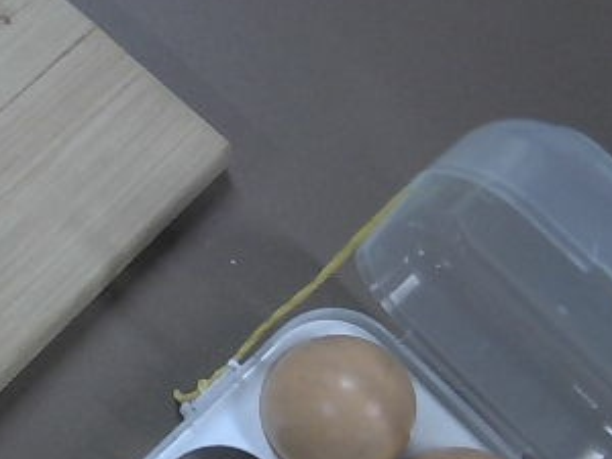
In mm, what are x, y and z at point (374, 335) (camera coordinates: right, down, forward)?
(21, 32, 292)

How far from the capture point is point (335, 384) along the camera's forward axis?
25.8cm

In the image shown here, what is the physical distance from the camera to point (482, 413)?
11.77 inches

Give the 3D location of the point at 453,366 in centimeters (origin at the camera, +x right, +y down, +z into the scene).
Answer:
(4.4, 4.1, 29.1)

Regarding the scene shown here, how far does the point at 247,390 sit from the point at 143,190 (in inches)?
3.03

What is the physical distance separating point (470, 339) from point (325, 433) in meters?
0.056

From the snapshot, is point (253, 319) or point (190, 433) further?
point (253, 319)

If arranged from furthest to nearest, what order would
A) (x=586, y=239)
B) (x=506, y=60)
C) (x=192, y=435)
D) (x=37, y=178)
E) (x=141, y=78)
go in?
(x=506, y=60)
(x=141, y=78)
(x=37, y=178)
(x=192, y=435)
(x=586, y=239)

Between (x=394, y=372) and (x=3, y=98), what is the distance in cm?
15.6

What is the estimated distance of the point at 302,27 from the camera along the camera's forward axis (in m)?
0.363

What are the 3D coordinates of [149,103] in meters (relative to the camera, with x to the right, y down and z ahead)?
(-0.053, -0.043, 0.320)

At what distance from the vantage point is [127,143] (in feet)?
1.026

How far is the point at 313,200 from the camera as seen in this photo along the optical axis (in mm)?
338

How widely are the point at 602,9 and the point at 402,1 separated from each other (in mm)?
80

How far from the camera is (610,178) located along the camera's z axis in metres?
0.202

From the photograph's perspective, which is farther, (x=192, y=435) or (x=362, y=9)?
(x=362, y=9)

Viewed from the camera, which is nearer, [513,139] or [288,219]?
[513,139]

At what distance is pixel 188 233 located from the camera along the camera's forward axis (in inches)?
12.75

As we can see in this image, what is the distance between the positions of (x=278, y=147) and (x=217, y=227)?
0.126ft

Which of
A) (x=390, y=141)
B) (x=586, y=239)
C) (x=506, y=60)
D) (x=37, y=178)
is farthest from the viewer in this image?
(x=506, y=60)

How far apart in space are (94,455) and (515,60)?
0.216 metres

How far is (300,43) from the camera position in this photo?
1.181ft

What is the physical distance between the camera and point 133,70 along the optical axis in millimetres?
323
